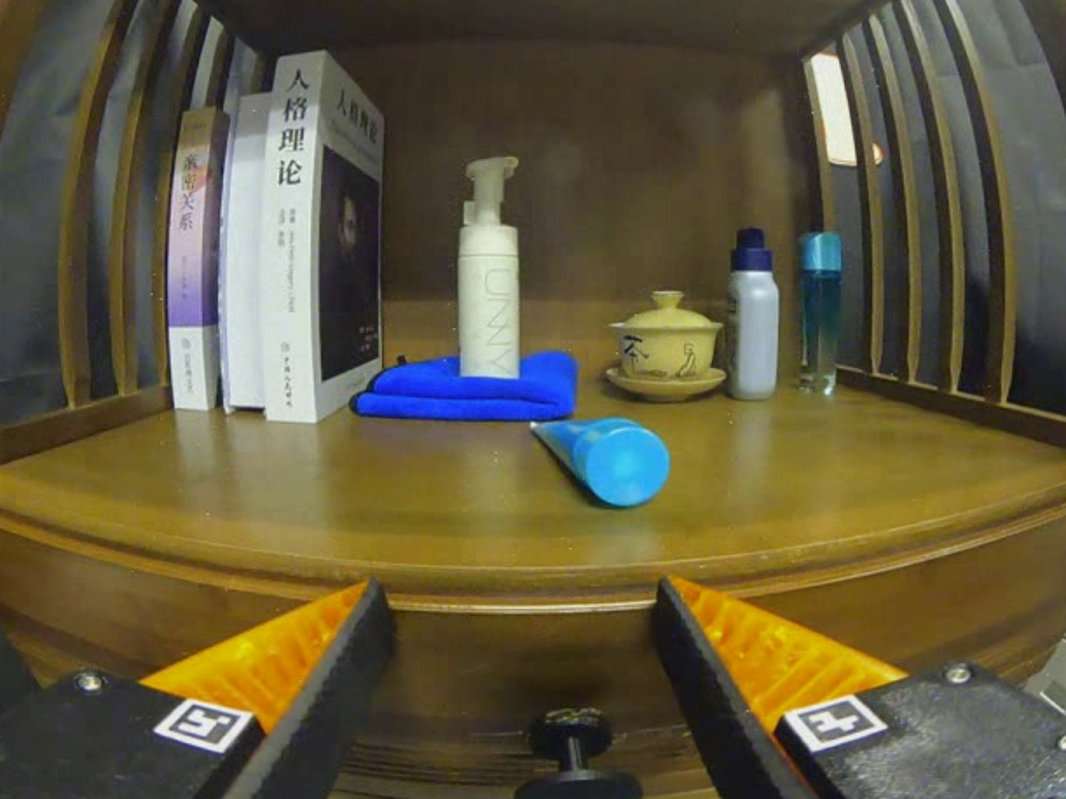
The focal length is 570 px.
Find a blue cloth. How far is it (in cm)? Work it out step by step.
Pixel: (423, 389)
Edges: (359, 395), (574, 384)
Span in pixels = sqrt((574 - 359)**2 + (395 - 384)**2) = 215 px
Real span ~ 13.6 cm
Depth = focal length * real span / span in pixels = 570 * 13.6 / 215 = 36.1 cm
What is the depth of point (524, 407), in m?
0.341
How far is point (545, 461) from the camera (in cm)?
26.1
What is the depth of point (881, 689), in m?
0.065
